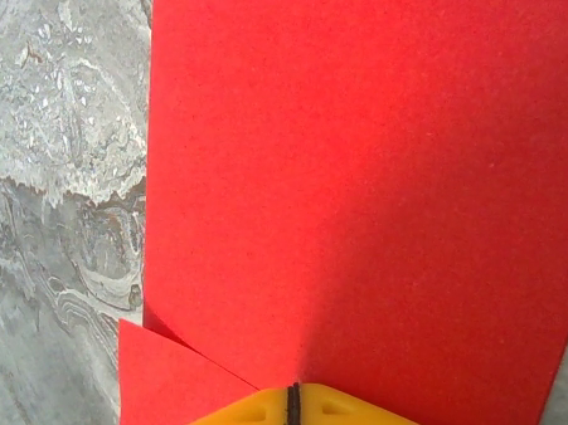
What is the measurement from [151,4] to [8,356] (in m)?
0.232

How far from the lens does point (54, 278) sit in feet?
0.625

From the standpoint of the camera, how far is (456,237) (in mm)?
68

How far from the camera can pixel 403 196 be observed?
0.073m

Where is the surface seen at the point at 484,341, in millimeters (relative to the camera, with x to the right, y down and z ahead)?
(28, 18, 67)

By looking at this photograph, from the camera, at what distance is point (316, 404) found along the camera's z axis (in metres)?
0.081

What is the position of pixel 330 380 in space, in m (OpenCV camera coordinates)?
(0.009, 0.031, 0.089)

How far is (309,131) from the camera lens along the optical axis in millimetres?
84

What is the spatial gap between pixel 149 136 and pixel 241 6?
0.138 feet

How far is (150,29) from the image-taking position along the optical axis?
0.116 metres

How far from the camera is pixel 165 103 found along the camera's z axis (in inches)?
4.42

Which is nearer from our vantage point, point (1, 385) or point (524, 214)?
point (524, 214)

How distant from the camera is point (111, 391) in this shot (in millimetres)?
167

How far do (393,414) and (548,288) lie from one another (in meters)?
0.032

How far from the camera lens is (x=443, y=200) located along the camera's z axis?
6.8 cm

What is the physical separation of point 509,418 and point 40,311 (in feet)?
0.648

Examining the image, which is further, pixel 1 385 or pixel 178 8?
pixel 1 385

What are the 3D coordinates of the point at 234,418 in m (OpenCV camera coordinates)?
(-0.008, 0.033, 0.077)

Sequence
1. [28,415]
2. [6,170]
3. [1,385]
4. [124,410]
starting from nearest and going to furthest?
[124,410] → [6,170] → [28,415] → [1,385]

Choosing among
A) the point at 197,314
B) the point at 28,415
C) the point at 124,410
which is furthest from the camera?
the point at 28,415

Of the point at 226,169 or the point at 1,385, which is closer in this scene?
the point at 226,169

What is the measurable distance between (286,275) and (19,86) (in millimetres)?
149
